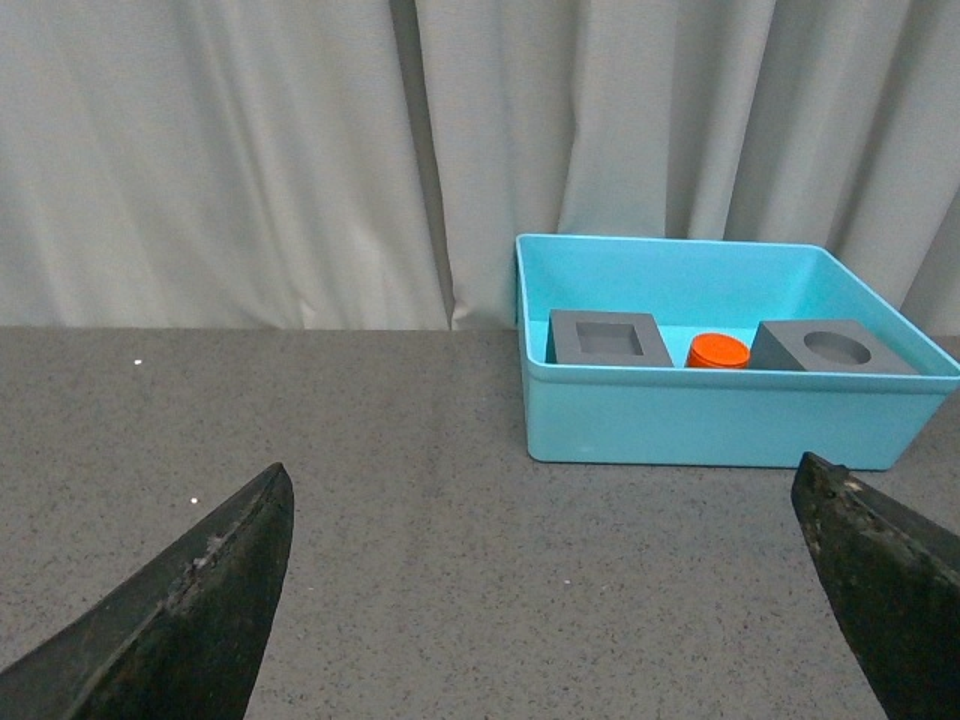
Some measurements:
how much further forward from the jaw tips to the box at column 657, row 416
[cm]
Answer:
29.0 centimetres.
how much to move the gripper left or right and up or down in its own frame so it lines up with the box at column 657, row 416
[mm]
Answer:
124 millimetres to the right, then 187 millimetres down.
